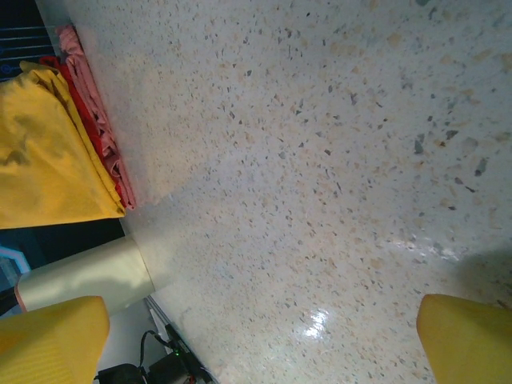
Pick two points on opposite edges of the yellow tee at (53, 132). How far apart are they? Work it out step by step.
Physical size ≈ 21.6 cm
Opposite edges: (47, 67), (62, 223)
Size in the image = sqrt((62 - 47)^2 + (223 - 67)^2) = 157 px
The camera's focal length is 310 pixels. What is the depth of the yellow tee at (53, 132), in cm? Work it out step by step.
Depth = focal length * physical size / size in the image = 310 * 21.6 / 157 = 42.6 cm
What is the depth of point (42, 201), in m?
0.44
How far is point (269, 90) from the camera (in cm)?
13.1
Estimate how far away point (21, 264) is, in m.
0.66
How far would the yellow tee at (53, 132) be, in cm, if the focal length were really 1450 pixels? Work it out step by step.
Depth = focal length * physical size / size in the image = 1450 * 21.6 / 157 = 199.5 cm
